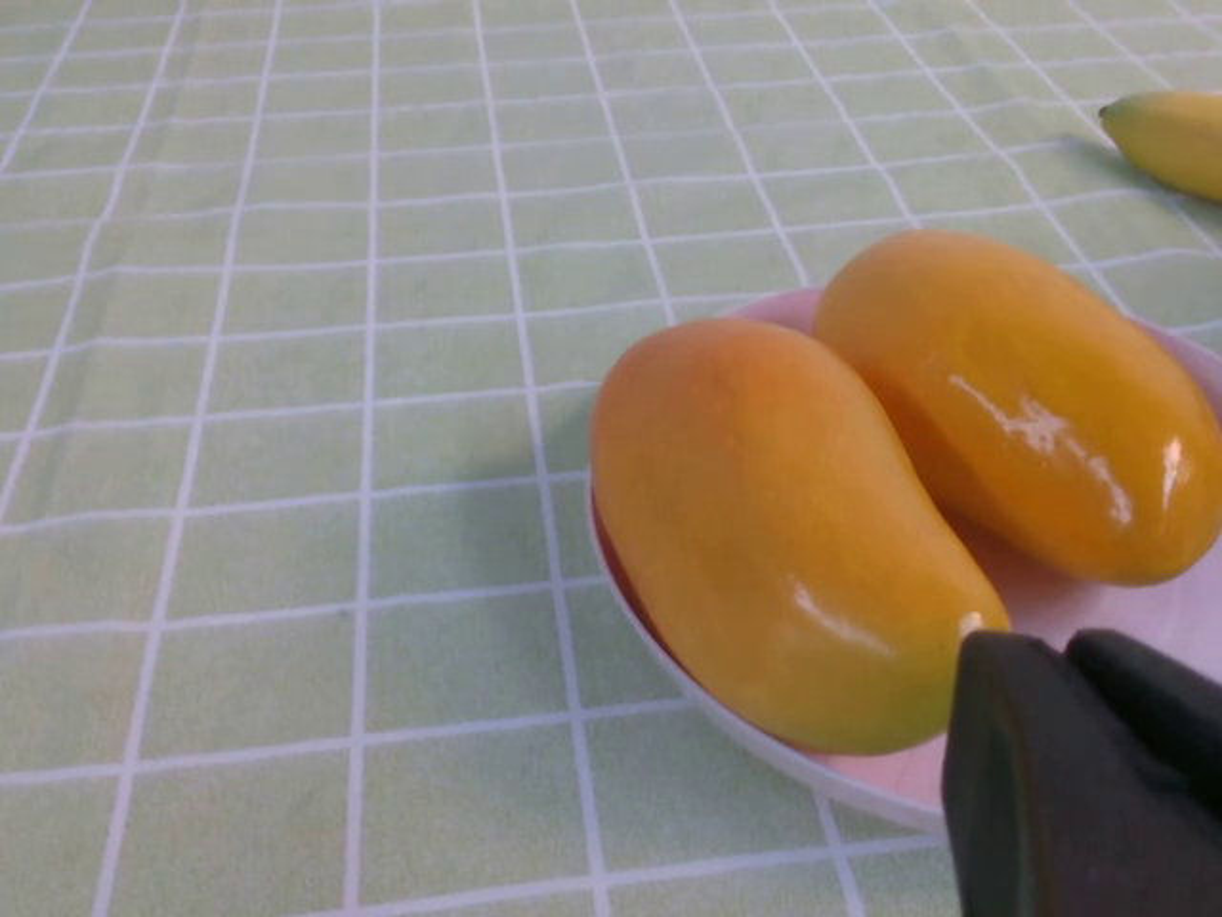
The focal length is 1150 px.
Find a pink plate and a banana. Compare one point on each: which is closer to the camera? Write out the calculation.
Pink plate: at (1173, 616), depth ≈ 27.1 cm
Banana: at (1165, 128), depth ≈ 41.3 cm
Depths: 27.1 < 41.3
Closer to the camera: pink plate
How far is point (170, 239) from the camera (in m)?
0.41
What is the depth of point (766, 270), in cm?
38.9
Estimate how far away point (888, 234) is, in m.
0.40
